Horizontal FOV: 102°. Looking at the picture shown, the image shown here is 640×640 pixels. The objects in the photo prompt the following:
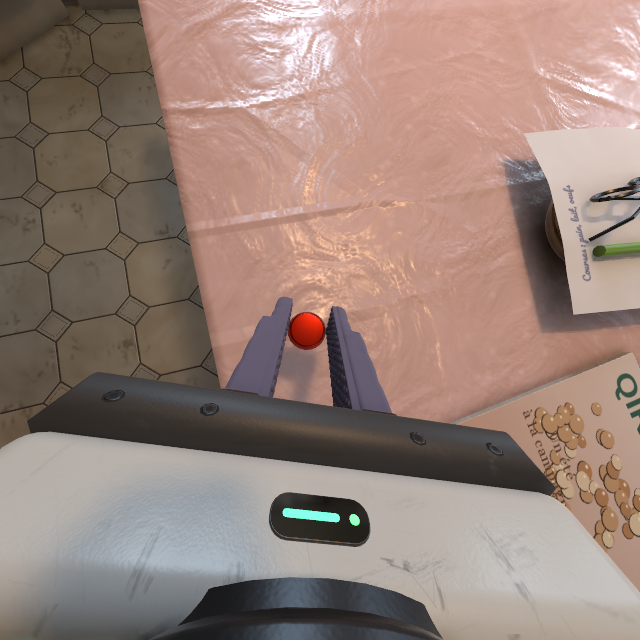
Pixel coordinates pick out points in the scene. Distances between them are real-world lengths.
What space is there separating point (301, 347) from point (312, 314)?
0.028 metres

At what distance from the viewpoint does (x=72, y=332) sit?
3.053 ft

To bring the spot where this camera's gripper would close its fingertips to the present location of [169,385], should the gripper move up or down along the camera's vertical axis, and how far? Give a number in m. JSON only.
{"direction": "down", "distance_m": 0.022}

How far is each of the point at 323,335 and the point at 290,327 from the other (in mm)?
27

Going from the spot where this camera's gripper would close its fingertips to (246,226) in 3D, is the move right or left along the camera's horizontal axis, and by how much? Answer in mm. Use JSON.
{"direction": "left", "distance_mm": 72}

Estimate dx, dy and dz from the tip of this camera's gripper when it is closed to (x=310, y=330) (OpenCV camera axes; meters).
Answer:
(0.000, 0.012, -0.001)

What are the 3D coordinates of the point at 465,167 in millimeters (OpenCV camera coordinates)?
(187, -196, 329)

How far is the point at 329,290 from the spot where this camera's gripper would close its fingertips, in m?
0.081

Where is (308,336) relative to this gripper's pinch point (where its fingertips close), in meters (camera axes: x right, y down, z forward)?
(-0.001, 0.017, -0.002)

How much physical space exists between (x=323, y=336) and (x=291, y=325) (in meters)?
0.027

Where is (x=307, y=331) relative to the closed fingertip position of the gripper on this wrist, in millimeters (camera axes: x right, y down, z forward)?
(-2, 13, -2)

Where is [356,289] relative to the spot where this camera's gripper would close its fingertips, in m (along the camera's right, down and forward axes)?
(0.049, -0.030, 0.077)

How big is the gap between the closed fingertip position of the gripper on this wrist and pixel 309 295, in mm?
73

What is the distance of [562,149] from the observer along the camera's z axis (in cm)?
30.1

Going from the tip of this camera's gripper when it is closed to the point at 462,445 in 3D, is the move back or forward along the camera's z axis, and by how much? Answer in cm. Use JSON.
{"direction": "back", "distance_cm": 13.4}

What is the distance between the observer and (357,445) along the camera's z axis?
0.067 metres

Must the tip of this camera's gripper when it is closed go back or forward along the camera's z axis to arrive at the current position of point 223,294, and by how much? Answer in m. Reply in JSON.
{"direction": "forward", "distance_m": 0.057}

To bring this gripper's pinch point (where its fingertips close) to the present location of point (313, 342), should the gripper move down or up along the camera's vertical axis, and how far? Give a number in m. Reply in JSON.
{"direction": "down", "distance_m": 0.022}

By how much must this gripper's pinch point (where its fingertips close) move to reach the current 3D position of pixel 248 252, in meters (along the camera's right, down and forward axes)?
(-0.069, -0.069, 0.069)

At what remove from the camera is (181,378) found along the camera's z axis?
3.121 feet
